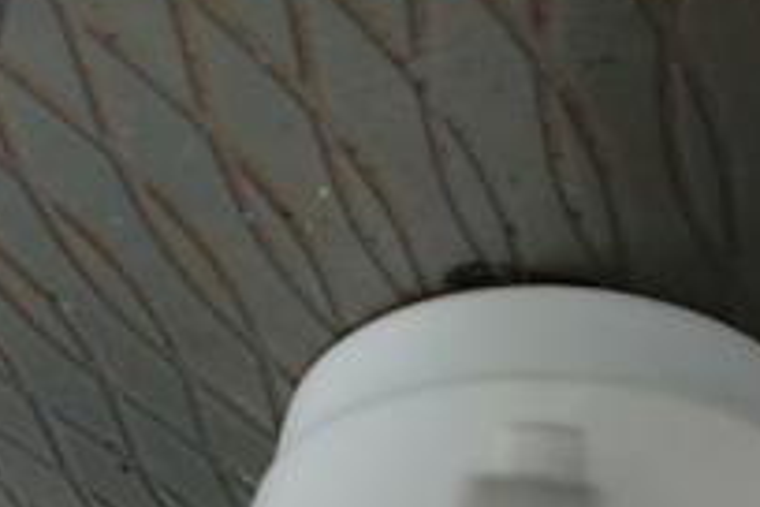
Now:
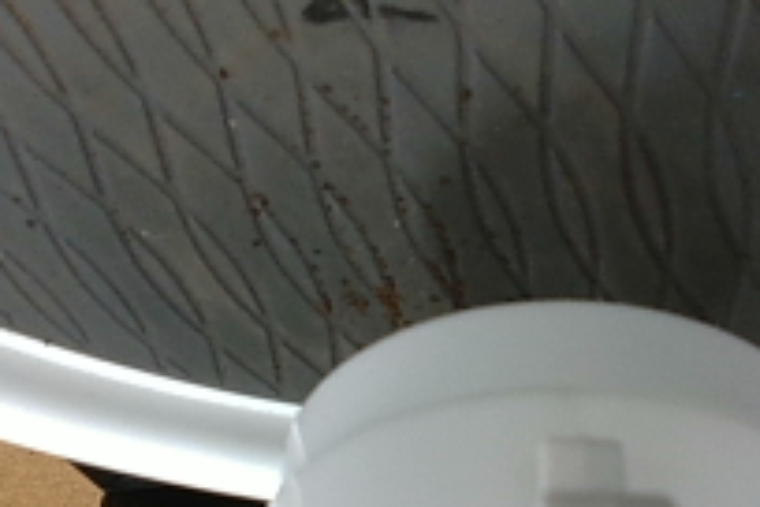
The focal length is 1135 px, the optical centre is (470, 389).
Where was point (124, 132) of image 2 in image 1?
[234, 385]
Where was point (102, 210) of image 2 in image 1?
[202, 457]
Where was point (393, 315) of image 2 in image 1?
out of view
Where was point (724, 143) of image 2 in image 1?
out of view
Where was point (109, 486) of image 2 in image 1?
out of view
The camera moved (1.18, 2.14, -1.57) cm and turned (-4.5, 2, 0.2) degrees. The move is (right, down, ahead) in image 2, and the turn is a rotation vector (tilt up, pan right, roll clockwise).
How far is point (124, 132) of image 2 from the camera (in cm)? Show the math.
In image 1: (234, 385)
Lens distortion: small
Without the rotation = (234, 385) rotated by (4.5, -2, -0.2) degrees = (191, 296)
Shift in y = 296 − 132 = 164 px
Pixels from centre = 296 − 389 = -93 px
Depth = (focal length × move down − pixels from centre × move ahead) / shift = (1135 × 2.14 − (-93) × (-1.57)) / 164 = (2428.9 − 146.01) / 164 = 2282.89 / 164 = 13.9 cm
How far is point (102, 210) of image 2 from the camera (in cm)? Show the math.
In image 1: (202, 457)
Lens distortion: small
Without the rotation = (202, 457) rotated by (4.5, -2, -0.2) degrees = (160, 369)
Shift in y = 369 − 210 = 159 px
Pixels from centre = 369 − 389 = -20 px
Depth = (focal length × move down − pixels from centre × move ahead) / shift = (1135 × 2.14 − (-20) × (-1.57)) / 159 = (2428.9 − 31.4) / 159 = 2397.5 / 159 = 15.1 cm
